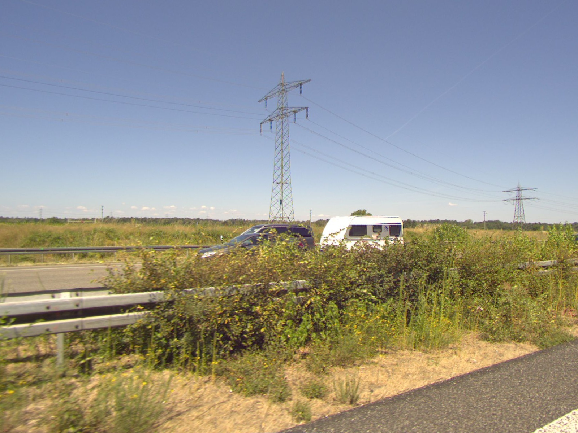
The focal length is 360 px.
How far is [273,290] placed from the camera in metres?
4.24

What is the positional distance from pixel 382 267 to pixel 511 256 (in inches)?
118

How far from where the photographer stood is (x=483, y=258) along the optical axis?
6.17 meters

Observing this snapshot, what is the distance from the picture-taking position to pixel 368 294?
4.67 metres

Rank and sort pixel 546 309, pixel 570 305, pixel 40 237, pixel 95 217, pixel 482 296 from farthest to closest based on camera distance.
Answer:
pixel 95 217 > pixel 40 237 > pixel 570 305 > pixel 482 296 > pixel 546 309

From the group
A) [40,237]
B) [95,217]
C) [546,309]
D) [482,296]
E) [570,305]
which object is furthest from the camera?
[95,217]

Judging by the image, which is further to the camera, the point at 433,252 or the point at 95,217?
the point at 95,217

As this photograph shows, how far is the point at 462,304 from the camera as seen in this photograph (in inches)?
206

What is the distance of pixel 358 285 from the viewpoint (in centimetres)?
464

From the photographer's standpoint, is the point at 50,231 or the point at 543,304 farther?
the point at 50,231

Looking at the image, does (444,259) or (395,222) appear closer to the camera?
(444,259)

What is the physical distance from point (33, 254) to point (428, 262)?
70.8ft

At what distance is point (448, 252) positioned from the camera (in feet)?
18.9

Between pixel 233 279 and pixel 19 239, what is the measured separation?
2216cm

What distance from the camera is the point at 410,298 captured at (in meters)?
5.33

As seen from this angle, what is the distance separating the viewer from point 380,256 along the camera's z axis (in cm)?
519

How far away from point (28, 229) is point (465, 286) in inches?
961

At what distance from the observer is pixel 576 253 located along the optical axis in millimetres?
8883

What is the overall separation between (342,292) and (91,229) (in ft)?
73.1

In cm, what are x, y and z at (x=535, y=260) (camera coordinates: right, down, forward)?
(516, 89, 735)

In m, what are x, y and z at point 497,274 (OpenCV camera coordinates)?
(3.60, 0.96, 6.07)

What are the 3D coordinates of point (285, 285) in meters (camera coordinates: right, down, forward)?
(-0.03, 0.82, 4.38)

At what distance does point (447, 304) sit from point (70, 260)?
62.3 ft
